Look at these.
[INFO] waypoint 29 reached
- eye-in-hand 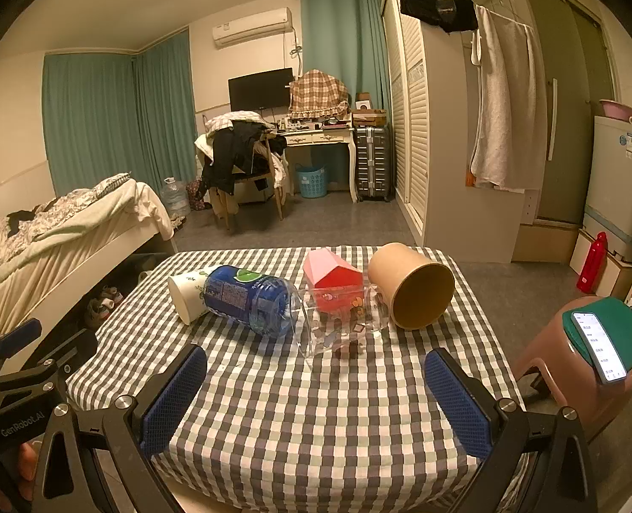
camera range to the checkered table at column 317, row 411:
8.1 in
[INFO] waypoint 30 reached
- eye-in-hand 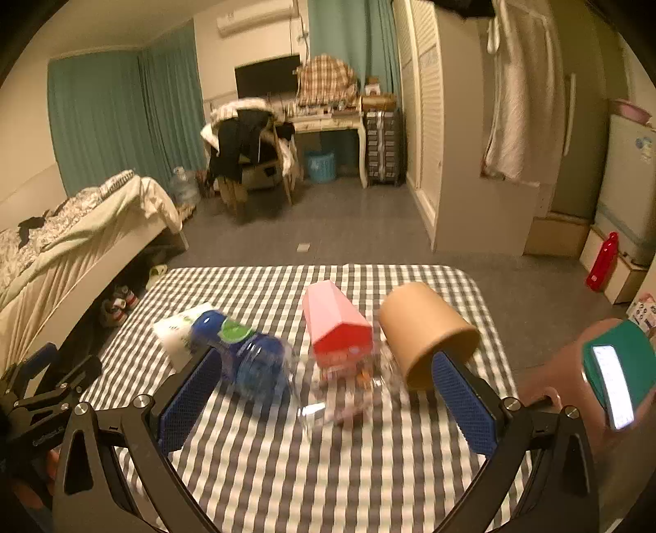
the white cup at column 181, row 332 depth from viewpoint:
9.7 in
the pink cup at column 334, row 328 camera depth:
9.1 in
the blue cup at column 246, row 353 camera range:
8.3 in
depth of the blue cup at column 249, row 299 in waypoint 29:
10.7 in
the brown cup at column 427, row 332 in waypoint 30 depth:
7.8 in
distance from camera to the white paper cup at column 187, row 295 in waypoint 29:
11.7 in
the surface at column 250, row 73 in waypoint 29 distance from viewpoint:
91.7 in
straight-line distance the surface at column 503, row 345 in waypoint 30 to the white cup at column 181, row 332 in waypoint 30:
40.3 in
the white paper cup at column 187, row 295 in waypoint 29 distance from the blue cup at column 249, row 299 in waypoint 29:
3.6 in
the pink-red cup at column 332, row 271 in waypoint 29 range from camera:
11.8 in
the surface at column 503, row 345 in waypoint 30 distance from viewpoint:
30.8 in
